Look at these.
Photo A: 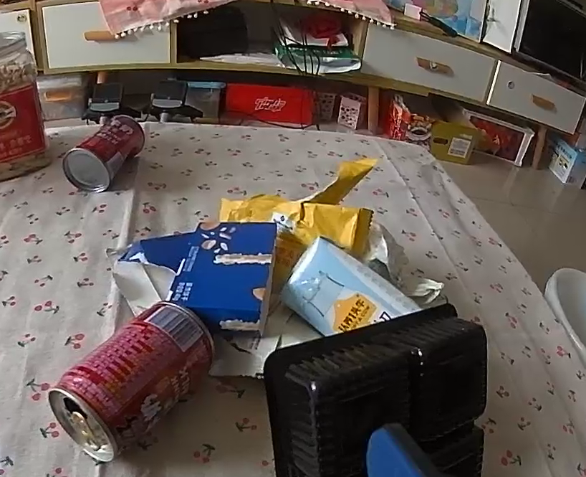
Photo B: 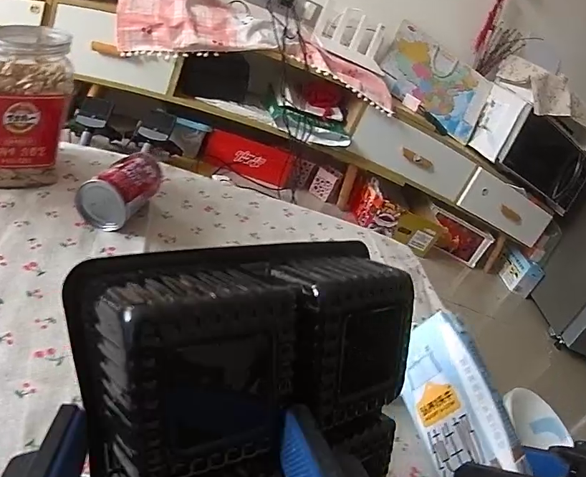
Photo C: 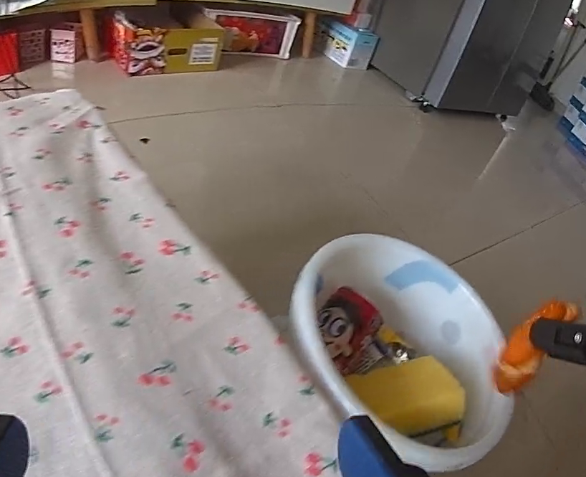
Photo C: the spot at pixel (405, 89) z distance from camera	157.8 cm
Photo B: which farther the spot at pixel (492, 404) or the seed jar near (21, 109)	the seed jar near (21, 109)
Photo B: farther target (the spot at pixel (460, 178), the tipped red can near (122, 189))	the spot at pixel (460, 178)
